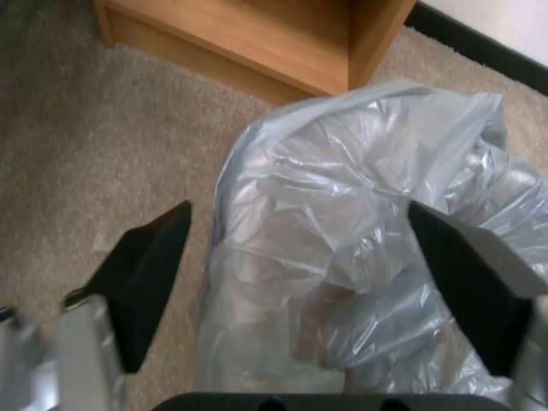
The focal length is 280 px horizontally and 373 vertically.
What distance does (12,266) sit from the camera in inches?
12.31

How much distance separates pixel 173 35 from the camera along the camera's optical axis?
410 millimetres

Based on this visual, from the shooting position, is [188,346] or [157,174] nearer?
[188,346]

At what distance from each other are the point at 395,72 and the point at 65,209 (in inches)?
25.04

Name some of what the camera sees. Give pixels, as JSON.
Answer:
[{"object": "bag", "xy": [365, 228]}]

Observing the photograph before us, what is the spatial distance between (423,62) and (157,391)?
2.370ft

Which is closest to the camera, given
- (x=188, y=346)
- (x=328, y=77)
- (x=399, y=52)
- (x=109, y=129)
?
(x=188, y=346)

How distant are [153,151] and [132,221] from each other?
0.083 m

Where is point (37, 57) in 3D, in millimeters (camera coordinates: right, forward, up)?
(-334, 387, 156)

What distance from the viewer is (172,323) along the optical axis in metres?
0.341

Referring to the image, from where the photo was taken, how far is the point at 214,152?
0.422 m

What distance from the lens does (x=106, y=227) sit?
1.149 ft

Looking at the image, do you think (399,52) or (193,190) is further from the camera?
(399,52)

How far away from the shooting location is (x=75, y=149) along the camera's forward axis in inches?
14.43

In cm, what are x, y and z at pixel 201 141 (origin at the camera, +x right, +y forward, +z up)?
(-11.0, 42.1, 7.1)

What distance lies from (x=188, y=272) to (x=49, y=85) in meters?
0.276

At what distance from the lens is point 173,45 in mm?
422

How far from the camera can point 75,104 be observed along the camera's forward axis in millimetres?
384
